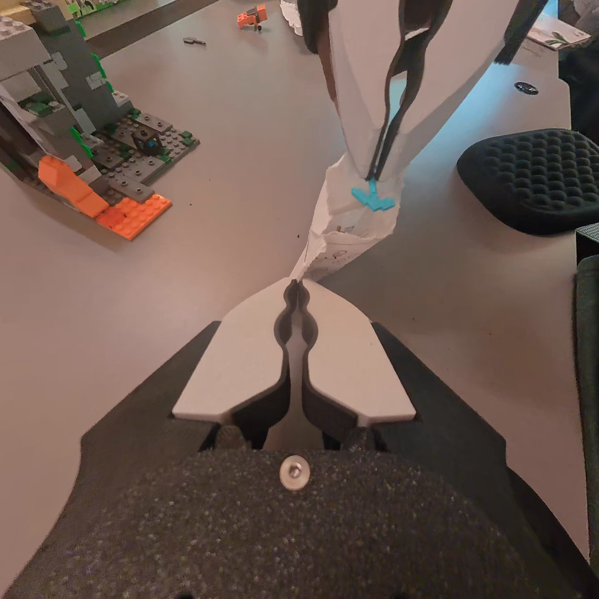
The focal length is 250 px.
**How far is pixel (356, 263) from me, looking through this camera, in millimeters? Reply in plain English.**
The z-distance from the camera to pixel (356, 263) is 208 mm.

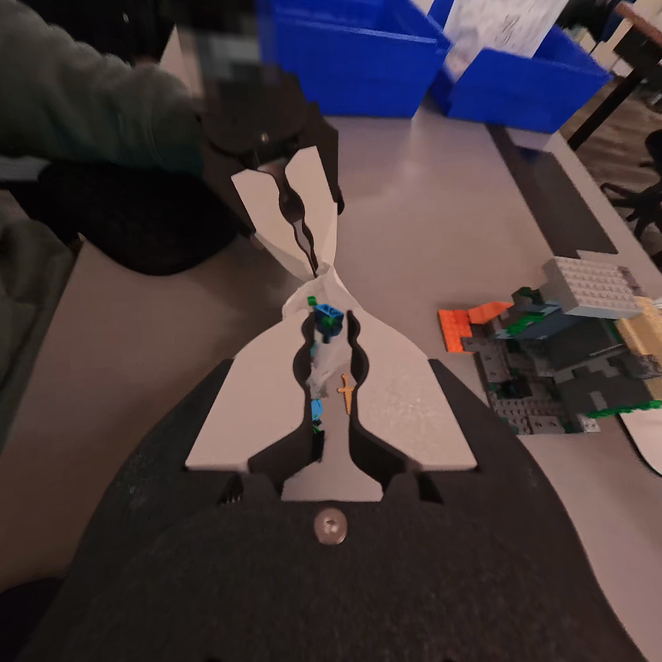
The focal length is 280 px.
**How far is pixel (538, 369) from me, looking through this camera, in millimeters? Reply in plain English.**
The z-distance from the camera to pixel (538, 369) is 288 mm.

